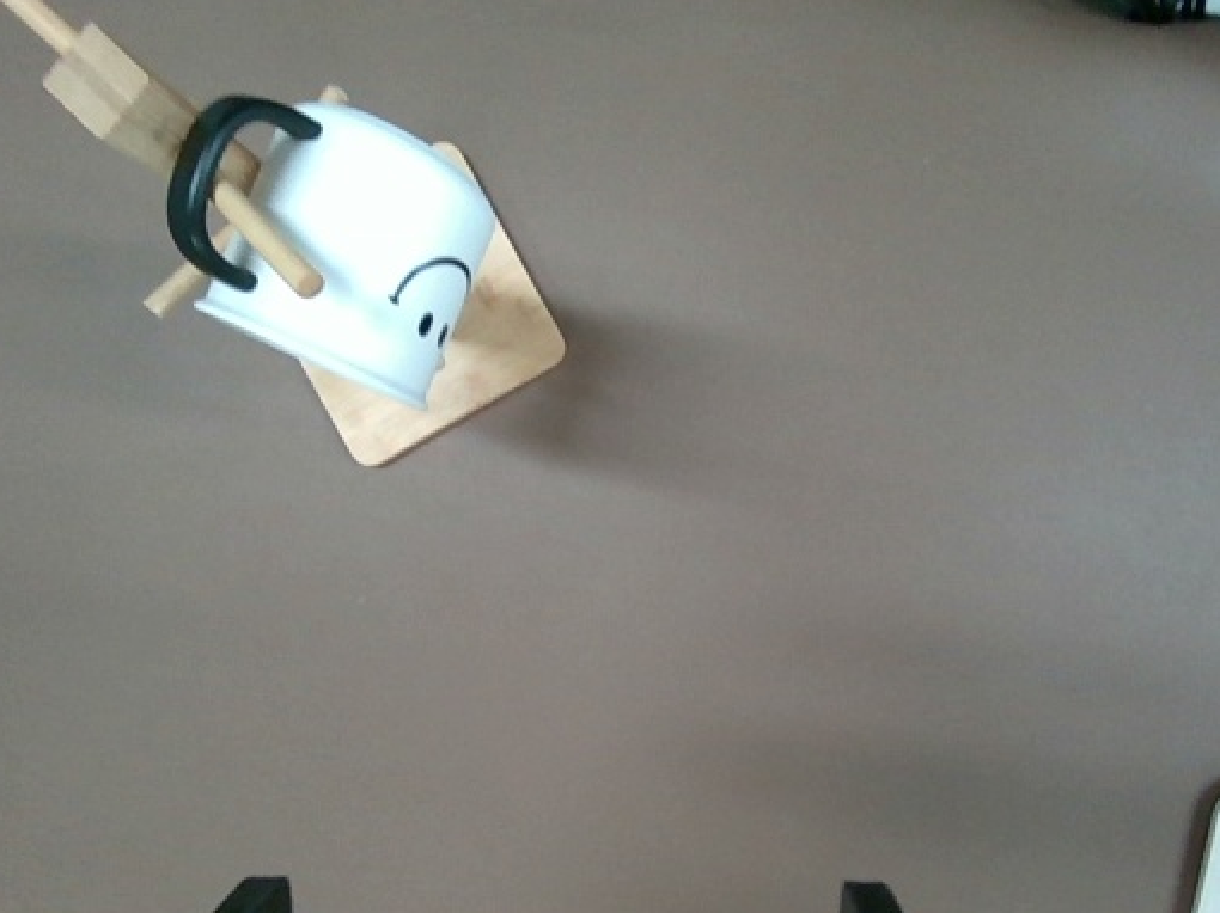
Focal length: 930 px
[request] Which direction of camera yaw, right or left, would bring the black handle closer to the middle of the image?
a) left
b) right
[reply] a
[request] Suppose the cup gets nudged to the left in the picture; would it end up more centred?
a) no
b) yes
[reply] a
